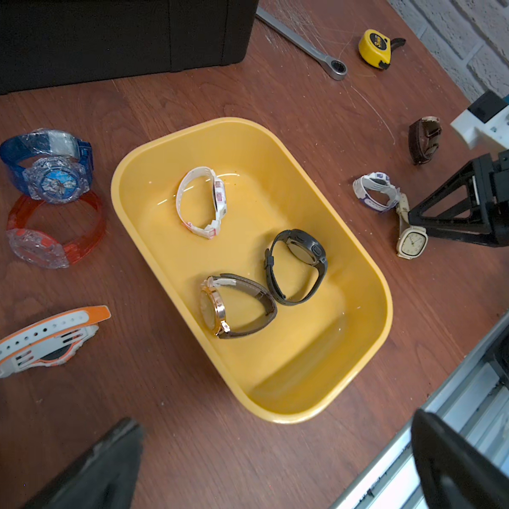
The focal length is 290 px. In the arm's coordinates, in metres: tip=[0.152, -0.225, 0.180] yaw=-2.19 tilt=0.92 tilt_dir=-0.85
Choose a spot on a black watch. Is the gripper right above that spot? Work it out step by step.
Black watch: at (304, 246)
Where the gripper would land: (224, 403)
Gap right in the image: about 0.065 m
Gap up in the image: about 0.133 m
Image right, in the arm's axes = (cos(yaw), sin(yaw)) = (cos(-2.19), sin(-2.19)) = (-0.580, -0.814)
Image up, in the arm's axes = (-sin(yaw), cos(yaw)) = (0.814, -0.580)
Move = gap right * image right + gap up * image up = 0.065 * (-0.580, -0.814) + 0.133 * (0.814, -0.580) = (0.071, -0.130) m
New position = tip + move = (0.152, -0.225) + (0.071, -0.130) = (0.223, -0.355) m
Length of the move = sqrt(0.071^2 + (-0.130)^2) = 0.148 m
Lined up (within 0.02 m)? 0.148 >= 0.02, so no
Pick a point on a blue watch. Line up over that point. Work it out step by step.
Blue watch: at (55, 181)
Where the gripper would land: (224, 403)
Gap right in the image: about -0.152 m
Gap up in the image: about 0.153 m
Image right, in the arm's axes = (cos(yaw), sin(yaw)) = (cos(-2.19), sin(-2.19)) = (-0.580, -0.814)
Image up, in the arm's axes = (-sin(yaw), cos(yaw)) = (0.814, -0.580)
Move = gap right * image right + gap up * image up = -0.152 * (-0.580, -0.814) + 0.153 * (0.814, -0.580) = (0.213, 0.035) m
New position = tip + move = (0.152, -0.225) + (0.213, 0.035) = (0.365, -0.190) m
Length of the move = sqrt(0.213^2 + 0.035^2) = 0.216 m
Already lined up (within 0.02 m)? 0.216 >= 0.02, so no
